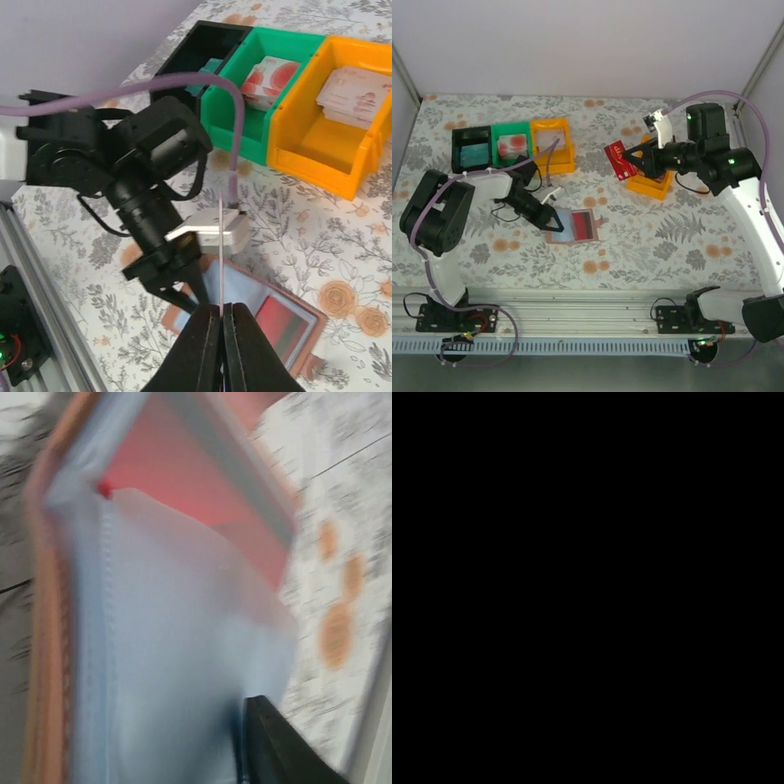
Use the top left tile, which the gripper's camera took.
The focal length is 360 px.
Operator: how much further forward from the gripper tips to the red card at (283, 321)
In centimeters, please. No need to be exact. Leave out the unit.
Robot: 23
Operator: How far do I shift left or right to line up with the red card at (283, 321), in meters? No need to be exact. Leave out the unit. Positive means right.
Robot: 0.06
